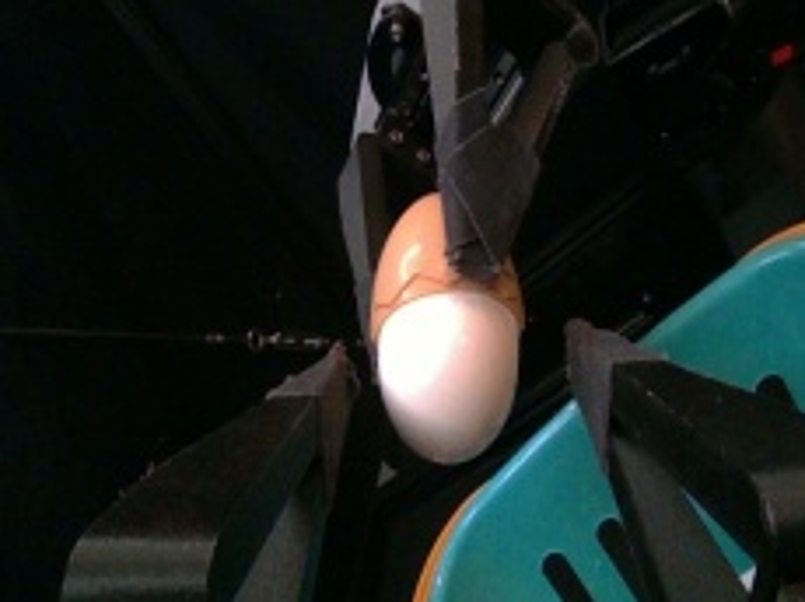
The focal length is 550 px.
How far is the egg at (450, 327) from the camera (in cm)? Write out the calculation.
Real size: about 4.2 cm
Edges: (372, 327), (519, 327)
Size in pixels = 519 - 372 = 147 px
Depth = focal length * real size / size in pixels = 550 * 4.2 / 147 = 15.7 cm
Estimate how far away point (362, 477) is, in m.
0.640
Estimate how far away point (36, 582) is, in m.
0.388
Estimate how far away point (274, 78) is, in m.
0.688
